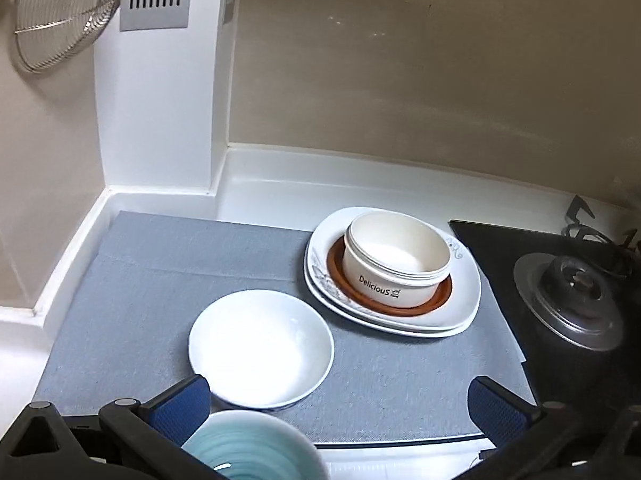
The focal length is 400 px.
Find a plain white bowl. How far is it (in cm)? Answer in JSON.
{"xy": [263, 349], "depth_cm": 34.1}
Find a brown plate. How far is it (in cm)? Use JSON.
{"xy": [333, 258], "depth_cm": 44.6}
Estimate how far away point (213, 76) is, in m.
0.369
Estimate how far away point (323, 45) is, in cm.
48.1
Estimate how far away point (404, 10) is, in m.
0.453
